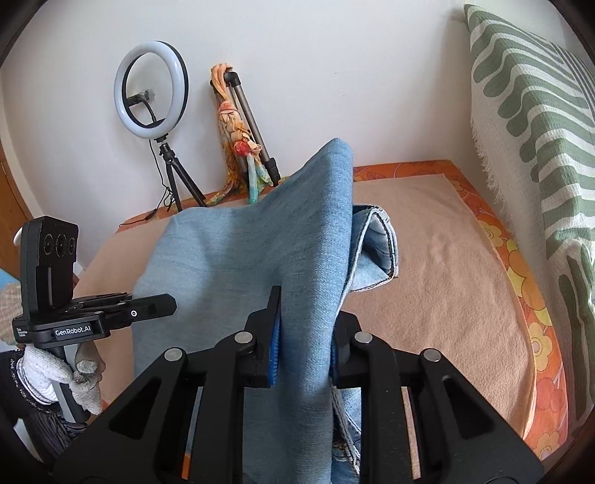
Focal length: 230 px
pixel (x=219, y=177) depth value:
62.2 centimeters
relative depth pixel (x=441, y=235) wrt pixel (x=229, y=298):
13.9 centimeters
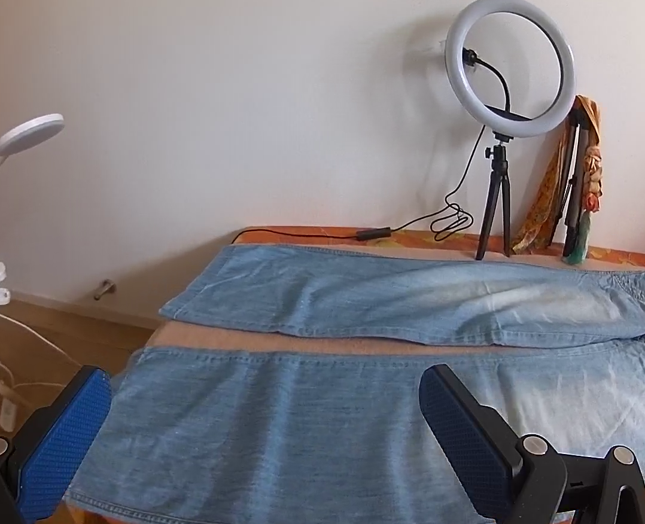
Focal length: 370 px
pixel (x=19, y=222) depth value:
96.7 centimeters
relative depth pixel (x=445, y=95) wrt pixel (x=124, y=458):
37.4 centimeters
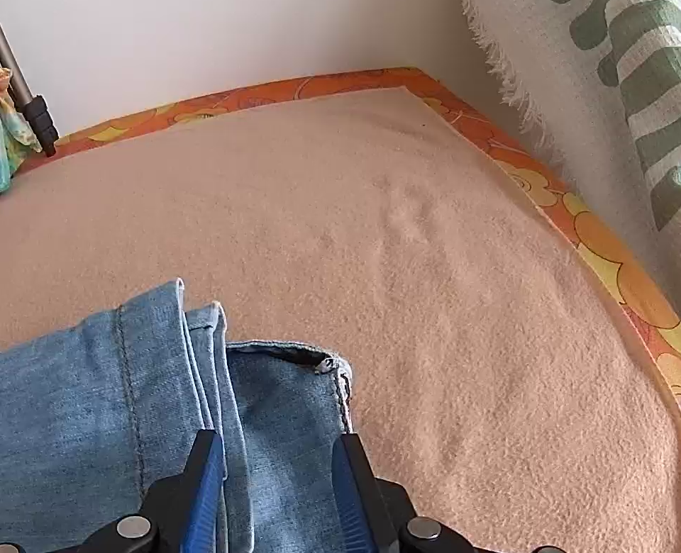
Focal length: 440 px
pixel (x=499, y=288) depth value:
24.5 centimeters
relative depth pixel (x=250, y=188) wrt pixel (x=225, y=359):
16.7 centimeters
